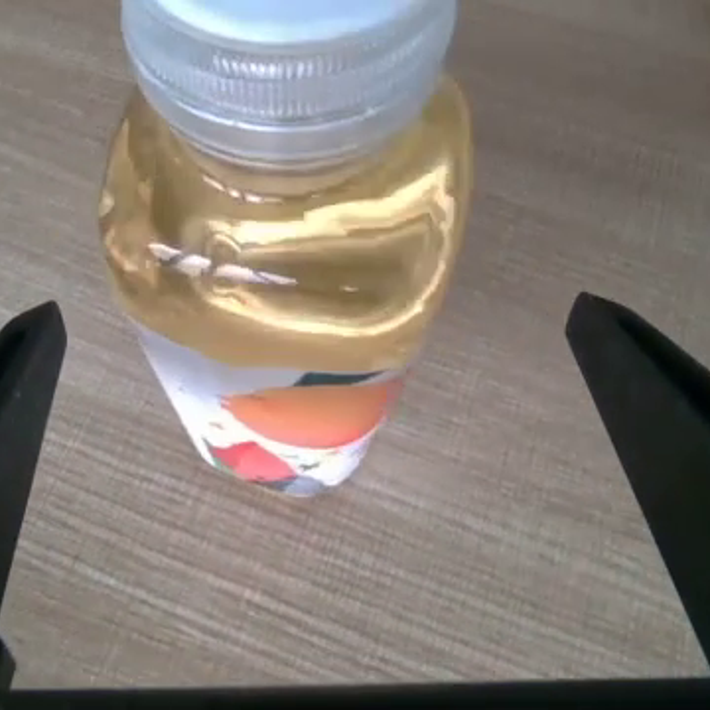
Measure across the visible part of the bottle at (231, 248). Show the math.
Physical span ≈ 5.7 cm
Opposite edges: (105, 248), (458, 248)
Apparent span = 458 − 105 = 353 px
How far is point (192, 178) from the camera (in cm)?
9.0
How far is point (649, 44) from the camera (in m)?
0.310
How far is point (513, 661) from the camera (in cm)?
20.7
